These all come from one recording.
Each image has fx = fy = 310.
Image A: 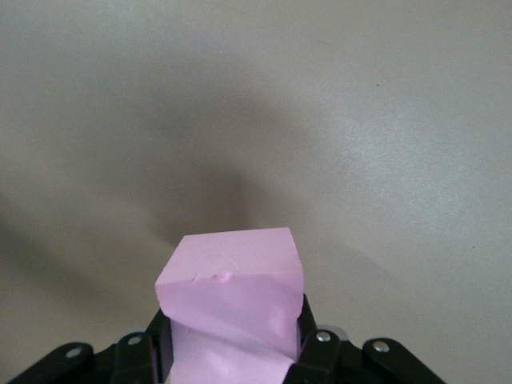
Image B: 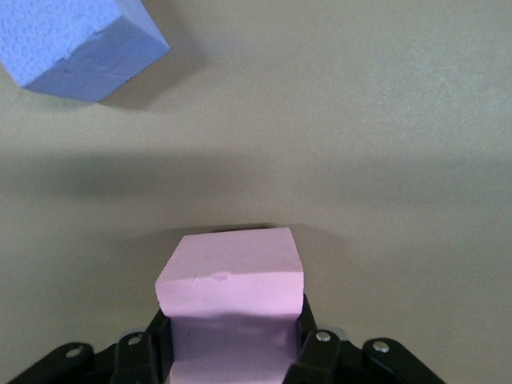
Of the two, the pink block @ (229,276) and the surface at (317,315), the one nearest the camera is the pink block @ (229,276).
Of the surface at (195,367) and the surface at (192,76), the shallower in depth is the surface at (195,367).
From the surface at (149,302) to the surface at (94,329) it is 1.9 in.
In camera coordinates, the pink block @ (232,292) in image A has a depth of 4.8 in.
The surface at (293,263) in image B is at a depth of 5.1 in.
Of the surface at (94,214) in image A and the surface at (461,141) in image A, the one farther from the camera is the surface at (94,214) in image A.
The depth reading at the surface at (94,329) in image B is 8.8 in.
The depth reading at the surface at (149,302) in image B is 8.5 in.
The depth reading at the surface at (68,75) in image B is 5.6 in.
